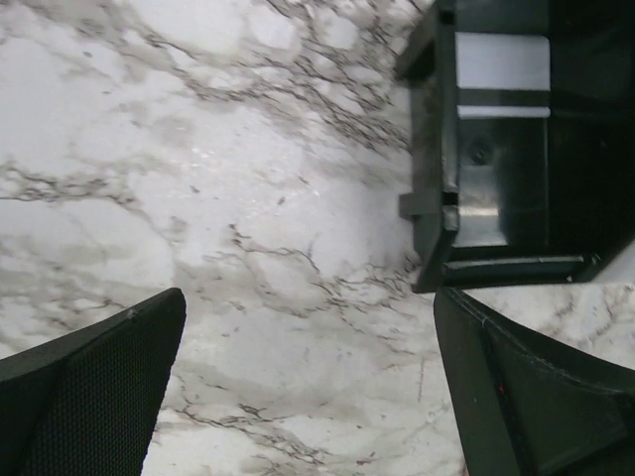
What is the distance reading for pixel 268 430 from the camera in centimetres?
28.8

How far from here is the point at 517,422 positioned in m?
0.086

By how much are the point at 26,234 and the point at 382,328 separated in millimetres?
235

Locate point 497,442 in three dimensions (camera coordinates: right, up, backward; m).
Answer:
(0.041, -0.047, -0.096)

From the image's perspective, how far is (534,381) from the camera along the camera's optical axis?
0.079 metres

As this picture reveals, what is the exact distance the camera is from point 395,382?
29.5cm

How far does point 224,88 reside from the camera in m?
0.278

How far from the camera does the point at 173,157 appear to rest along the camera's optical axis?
276 millimetres

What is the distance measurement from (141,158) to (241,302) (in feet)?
0.367

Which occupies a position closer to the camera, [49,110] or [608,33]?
[608,33]

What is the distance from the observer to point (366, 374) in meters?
0.293

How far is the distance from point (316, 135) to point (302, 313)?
11.9 centimetres

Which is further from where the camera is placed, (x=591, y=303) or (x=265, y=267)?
(x=591, y=303)

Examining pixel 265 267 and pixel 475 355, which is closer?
pixel 475 355

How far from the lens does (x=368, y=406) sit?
0.964ft

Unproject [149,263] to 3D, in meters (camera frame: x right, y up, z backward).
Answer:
(-0.107, -0.016, -0.277)

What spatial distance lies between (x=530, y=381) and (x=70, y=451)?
0.293 ft

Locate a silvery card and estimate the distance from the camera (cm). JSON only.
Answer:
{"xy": [501, 74], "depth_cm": 28.7}
